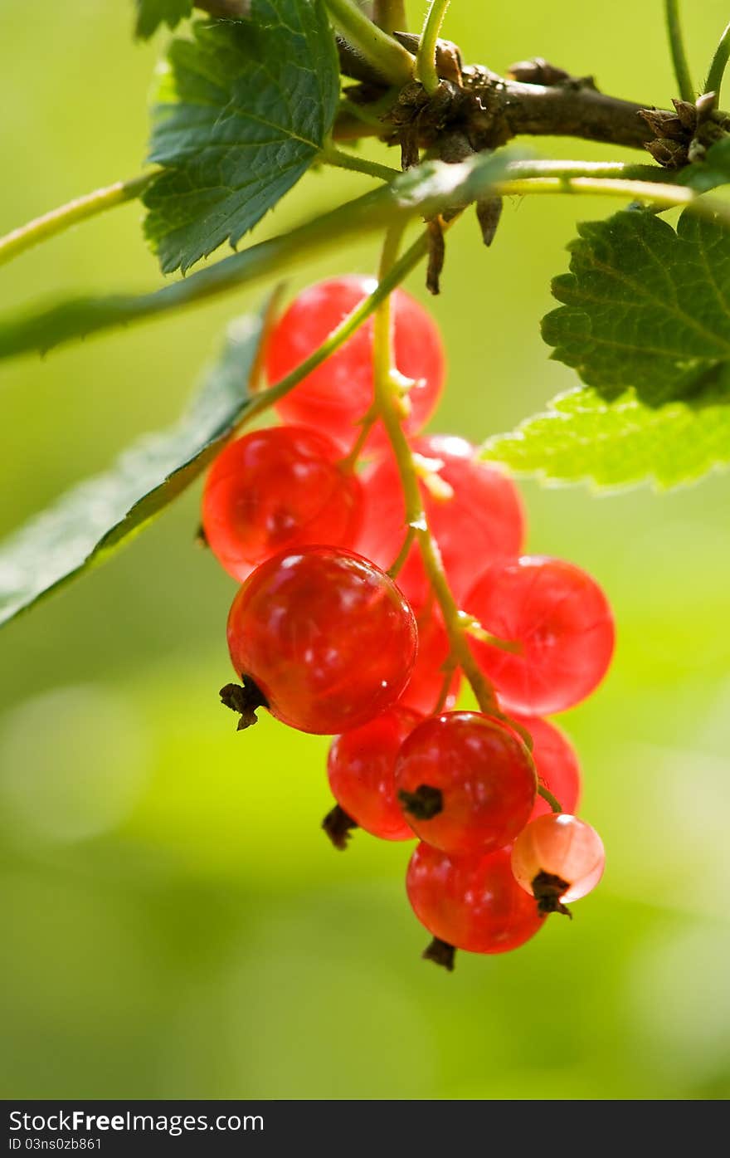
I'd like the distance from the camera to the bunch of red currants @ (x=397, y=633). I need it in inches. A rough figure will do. 3
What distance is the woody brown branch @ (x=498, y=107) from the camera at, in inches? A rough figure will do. 4
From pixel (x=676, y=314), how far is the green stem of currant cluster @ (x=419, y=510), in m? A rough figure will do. 0.02
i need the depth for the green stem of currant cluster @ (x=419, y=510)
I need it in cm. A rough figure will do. 10
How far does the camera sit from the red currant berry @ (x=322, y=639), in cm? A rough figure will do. 9
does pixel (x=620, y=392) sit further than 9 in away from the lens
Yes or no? No
